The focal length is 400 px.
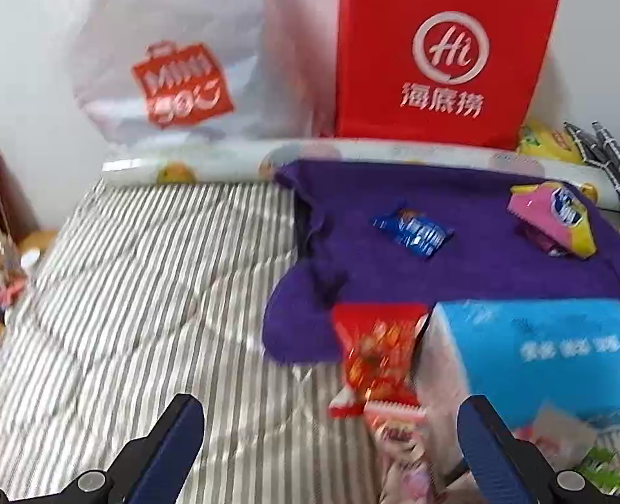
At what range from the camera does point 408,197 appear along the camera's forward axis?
1.270 ft

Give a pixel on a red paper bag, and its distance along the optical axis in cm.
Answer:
(448,40), 36.6 cm

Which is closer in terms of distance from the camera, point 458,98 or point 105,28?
point 105,28

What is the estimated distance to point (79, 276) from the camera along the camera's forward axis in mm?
305

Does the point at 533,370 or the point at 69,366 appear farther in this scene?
the point at 69,366

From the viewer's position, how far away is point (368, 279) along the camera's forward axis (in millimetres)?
302

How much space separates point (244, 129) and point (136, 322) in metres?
0.229

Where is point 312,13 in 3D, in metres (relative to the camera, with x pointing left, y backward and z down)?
(0.001, -0.438, -0.303)

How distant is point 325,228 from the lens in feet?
1.137

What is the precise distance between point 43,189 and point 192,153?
40.8 centimetres

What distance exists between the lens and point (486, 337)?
0.631ft

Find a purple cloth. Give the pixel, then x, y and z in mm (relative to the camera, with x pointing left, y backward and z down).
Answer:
(468,267), at (-133, -318, 11)

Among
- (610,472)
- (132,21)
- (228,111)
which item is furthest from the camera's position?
(228,111)

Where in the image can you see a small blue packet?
(413, 232)

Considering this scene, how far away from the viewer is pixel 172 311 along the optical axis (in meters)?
0.280

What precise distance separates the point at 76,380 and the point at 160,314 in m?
0.080

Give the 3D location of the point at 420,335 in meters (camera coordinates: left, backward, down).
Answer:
(-0.069, -0.239, 0.052)

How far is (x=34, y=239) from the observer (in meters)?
0.621

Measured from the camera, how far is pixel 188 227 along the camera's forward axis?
1.168 feet

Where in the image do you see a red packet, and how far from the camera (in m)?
(377,357), 0.211 m

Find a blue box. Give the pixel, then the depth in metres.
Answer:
(545, 357), 0.181 metres

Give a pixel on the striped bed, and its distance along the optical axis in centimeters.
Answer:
[157,312], 27.8 centimeters

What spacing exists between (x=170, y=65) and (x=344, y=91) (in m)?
0.189
